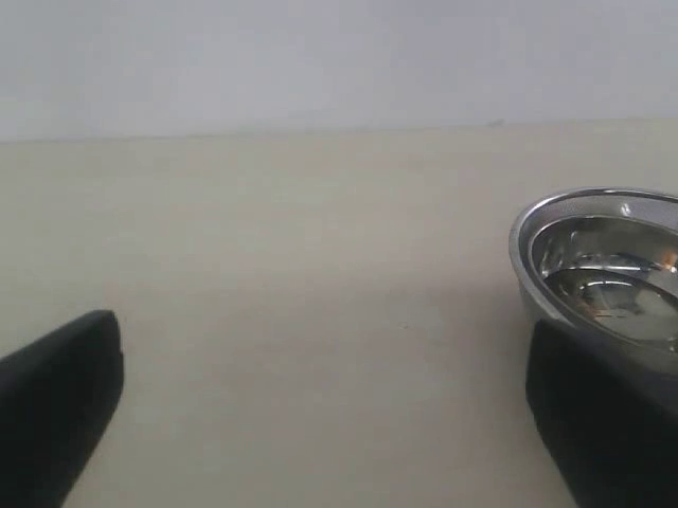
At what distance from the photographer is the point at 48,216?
1.635ft

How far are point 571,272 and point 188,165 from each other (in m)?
0.416

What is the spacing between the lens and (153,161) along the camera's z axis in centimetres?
60.7

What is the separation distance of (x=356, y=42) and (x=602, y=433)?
60.0cm

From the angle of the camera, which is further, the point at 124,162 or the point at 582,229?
the point at 124,162

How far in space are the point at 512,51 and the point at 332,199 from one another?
0.327 metres

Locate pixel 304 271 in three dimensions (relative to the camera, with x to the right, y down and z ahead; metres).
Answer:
(-0.027, 0.034, 0.432)

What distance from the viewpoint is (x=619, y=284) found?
0.373 m

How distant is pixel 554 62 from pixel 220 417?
609 millimetres

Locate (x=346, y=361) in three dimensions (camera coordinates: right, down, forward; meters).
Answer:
(0.007, 0.088, 0.350)

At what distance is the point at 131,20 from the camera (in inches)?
22.97

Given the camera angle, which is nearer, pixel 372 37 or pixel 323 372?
pixel 323 372

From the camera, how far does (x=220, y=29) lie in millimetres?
603

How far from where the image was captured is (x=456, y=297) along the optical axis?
16.04 inches

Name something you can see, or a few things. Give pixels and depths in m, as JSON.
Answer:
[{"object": "bowl", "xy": [604, 266], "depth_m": 0.387}]

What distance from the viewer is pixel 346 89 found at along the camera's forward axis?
2.182 ft

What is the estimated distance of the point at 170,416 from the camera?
0.311 m

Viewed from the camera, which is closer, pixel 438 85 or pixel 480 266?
pixel 480 266
